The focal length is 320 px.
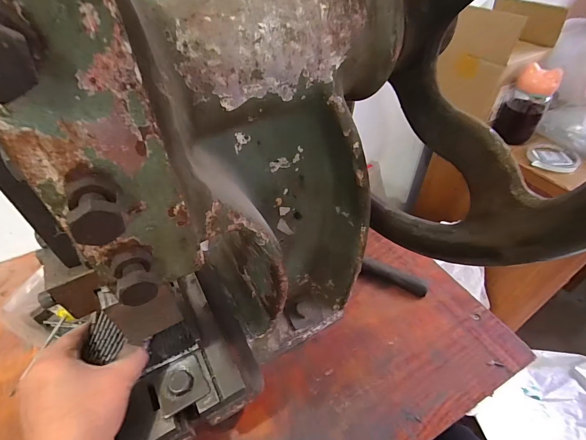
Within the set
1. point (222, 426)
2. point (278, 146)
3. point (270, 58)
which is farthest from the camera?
point (222, 426)

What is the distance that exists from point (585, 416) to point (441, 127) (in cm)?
92.8

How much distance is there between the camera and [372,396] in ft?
1.18

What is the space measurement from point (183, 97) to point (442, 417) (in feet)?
1.28

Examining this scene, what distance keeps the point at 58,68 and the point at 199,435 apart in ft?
1.18

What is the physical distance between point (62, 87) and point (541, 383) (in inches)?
45.67

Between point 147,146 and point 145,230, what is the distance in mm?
45

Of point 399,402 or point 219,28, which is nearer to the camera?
point 219,28

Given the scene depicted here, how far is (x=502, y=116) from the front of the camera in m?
0.69

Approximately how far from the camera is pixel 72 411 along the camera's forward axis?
8.33 inches

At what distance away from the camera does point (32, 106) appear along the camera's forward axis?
0.10 meters

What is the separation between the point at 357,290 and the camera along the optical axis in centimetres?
45.2

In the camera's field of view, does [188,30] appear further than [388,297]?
No

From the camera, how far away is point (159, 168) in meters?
0.14

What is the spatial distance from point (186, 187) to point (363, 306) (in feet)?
1.09

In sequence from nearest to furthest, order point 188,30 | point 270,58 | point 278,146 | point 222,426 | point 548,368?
point 188,30, point 270,58, point 278,146, point 222,426, point 548,368

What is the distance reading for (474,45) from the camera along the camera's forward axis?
0.67 meters

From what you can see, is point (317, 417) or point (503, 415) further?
point (503, 415)

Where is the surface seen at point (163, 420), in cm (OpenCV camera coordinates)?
(-10.4, 16.1, 25.7)

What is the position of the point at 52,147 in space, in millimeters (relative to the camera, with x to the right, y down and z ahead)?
(-86, -26, 114)

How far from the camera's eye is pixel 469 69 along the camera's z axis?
27.13 inches

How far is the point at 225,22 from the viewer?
0.17 meters

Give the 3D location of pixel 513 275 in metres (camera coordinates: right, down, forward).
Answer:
(0.556, 0.140, 0.825)
